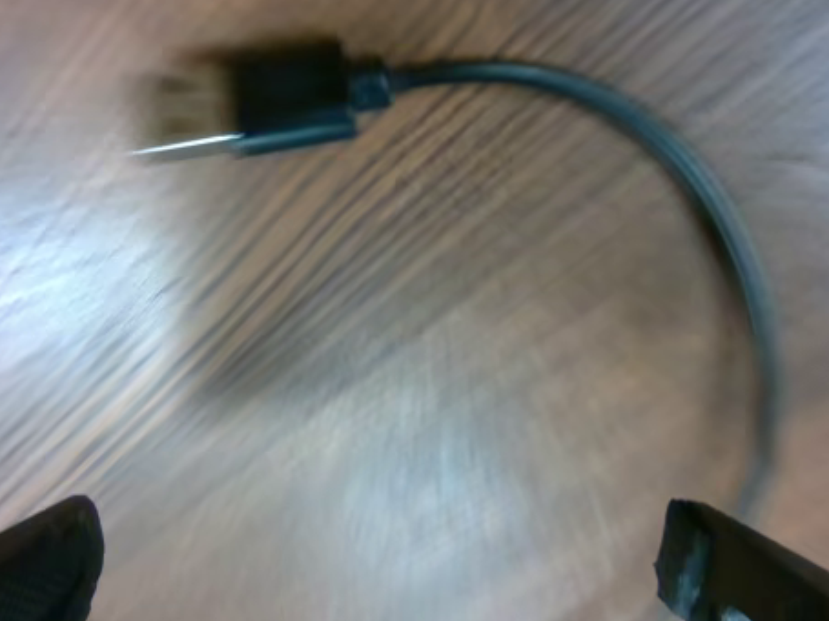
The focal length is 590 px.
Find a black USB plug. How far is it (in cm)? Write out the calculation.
Pixel: (263, 101)
Edges: (156, 114), (387, 84)
Size in the image = sqrt((387 - 156)^2 + (114 - 84)^2) = 233 px
Physical size: about 3.6 cm
Depth = focal length * physical size / size in the image = 590 * 3.6 / 233 = 9.1 cm
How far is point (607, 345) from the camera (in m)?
0.110
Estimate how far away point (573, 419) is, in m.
0.118
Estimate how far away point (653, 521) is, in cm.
13.1
